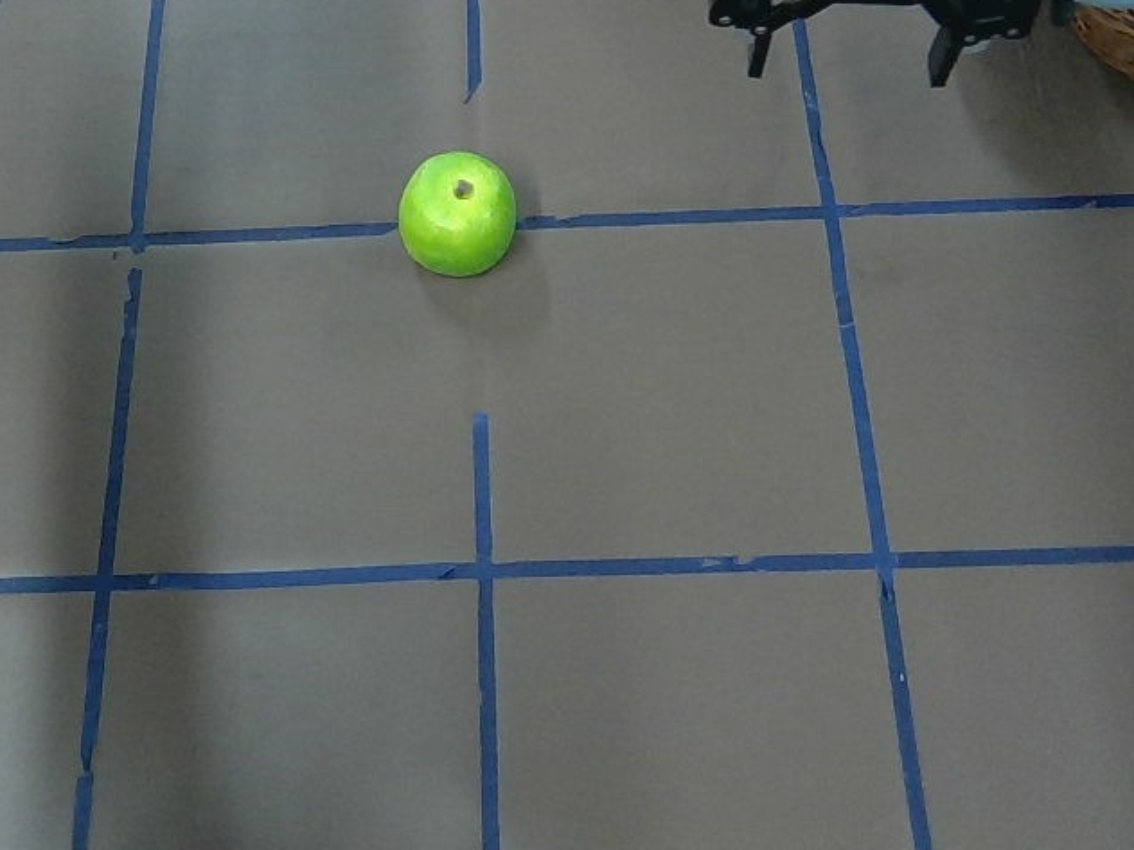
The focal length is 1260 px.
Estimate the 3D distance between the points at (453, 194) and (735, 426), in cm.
23.7
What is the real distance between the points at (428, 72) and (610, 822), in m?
0.521
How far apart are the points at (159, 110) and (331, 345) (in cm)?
23.3
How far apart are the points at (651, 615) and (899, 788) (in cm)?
16.7
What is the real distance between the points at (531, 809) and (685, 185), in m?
0.418
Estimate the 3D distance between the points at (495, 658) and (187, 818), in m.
0.202
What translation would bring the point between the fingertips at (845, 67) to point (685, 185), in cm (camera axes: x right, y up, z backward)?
-4.0, -5.1, -22.9
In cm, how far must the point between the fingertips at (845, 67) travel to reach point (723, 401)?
26.0
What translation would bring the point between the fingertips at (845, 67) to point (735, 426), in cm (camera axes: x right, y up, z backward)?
-2.1, -21.1, -15.7
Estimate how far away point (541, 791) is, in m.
0.728
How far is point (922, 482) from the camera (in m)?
0.796
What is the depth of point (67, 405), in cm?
84.9
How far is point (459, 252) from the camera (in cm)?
83.0
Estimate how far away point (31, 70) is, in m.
0.956
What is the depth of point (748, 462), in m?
0.803
